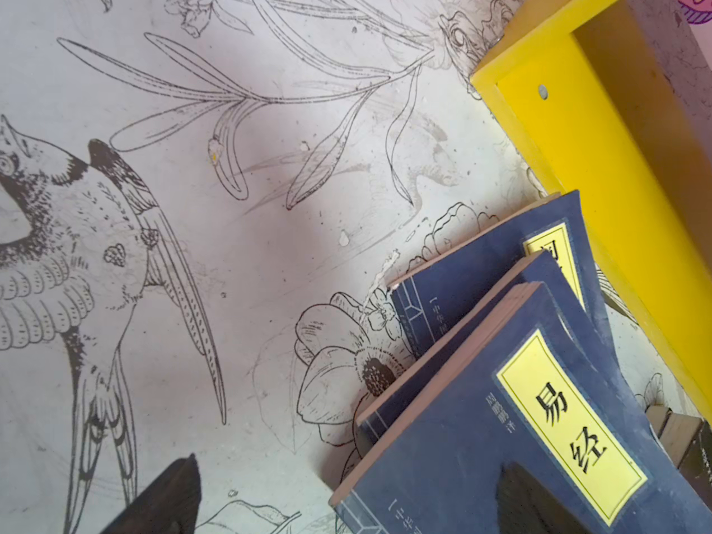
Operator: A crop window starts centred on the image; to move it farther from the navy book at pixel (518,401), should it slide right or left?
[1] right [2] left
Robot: [2] left
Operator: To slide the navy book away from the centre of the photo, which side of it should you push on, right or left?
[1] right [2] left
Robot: [2] left
